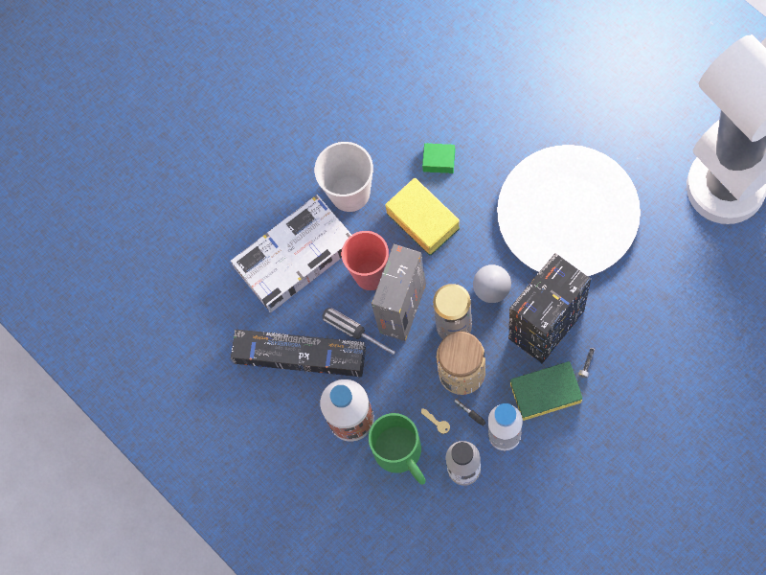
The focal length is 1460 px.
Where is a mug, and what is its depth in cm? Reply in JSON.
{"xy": [396, 445], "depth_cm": 212.8}
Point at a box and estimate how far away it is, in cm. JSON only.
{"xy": [298, 353], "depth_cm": 214.5}
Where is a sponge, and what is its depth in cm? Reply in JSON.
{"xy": [546, 390], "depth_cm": 211.3}
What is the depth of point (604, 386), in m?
2.136
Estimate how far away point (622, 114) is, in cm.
226.0
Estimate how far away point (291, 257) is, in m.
2.189
